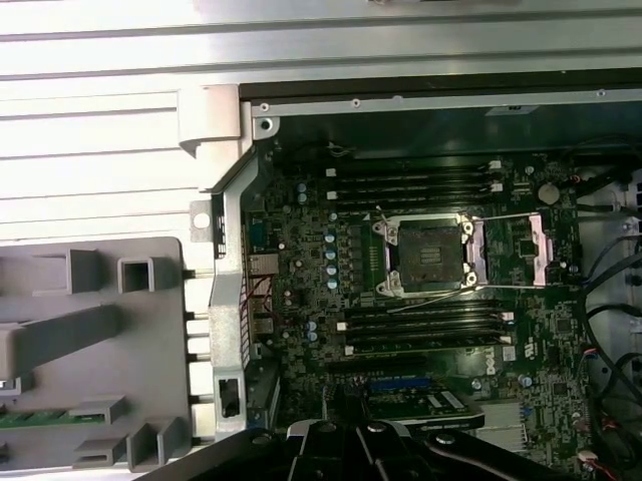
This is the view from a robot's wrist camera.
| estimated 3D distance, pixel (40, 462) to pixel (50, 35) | 0.408 m |
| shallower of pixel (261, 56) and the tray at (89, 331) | the tray at (89, 331) |
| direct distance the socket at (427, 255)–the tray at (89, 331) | 0.300 m |
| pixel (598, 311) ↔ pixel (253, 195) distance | 0.344 m |
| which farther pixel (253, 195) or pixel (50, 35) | pixel (50, 35) |
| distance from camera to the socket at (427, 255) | 0.363 m |
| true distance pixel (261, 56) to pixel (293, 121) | 0.199 m |
